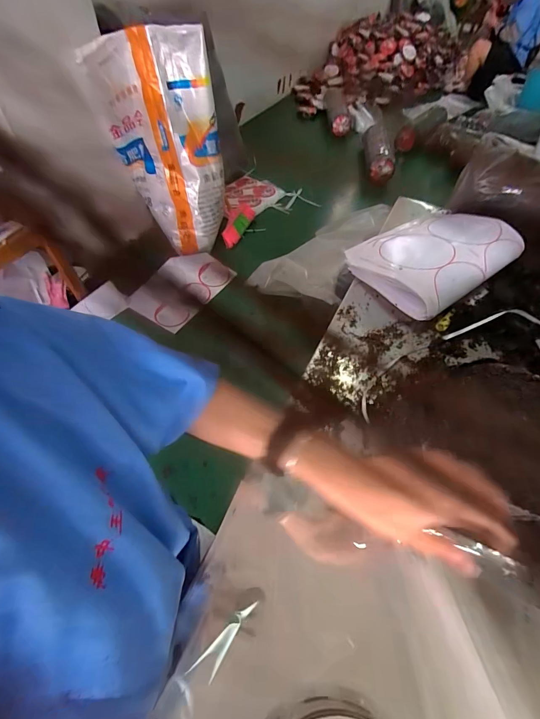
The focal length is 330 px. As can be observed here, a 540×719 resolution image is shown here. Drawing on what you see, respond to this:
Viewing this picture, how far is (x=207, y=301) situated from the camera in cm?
162.7

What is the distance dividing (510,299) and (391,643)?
67.6 cm

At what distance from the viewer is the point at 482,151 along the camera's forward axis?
82.4cm

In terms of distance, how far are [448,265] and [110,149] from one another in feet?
5.31

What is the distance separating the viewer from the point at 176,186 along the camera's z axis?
153.4cm

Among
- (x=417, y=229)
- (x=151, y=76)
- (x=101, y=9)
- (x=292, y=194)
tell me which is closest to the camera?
(x=417, y=229)

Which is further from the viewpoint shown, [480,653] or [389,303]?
[389,303]

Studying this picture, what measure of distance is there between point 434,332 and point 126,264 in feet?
5.79

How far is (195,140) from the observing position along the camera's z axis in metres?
1.42

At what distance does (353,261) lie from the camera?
2.443 ft

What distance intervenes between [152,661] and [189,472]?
87.9 cm

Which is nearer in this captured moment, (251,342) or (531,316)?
(531,316)

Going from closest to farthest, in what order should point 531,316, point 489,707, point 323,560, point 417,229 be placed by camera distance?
point 489,707
point 323,560
point 531,316
point 417,229

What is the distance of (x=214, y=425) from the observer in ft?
1.33

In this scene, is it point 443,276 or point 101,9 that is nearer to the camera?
point 443,276

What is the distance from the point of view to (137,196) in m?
1.72

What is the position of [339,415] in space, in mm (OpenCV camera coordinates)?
(119, 97, 564)

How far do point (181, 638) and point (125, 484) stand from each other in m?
0.26

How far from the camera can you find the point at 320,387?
0.59 meters

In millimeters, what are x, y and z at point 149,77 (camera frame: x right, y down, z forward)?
(-476, -1118, 1301)

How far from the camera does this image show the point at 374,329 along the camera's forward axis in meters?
0.66

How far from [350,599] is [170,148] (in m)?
1.71

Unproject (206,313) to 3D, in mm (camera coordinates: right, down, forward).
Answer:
(-315, -230, 1631)
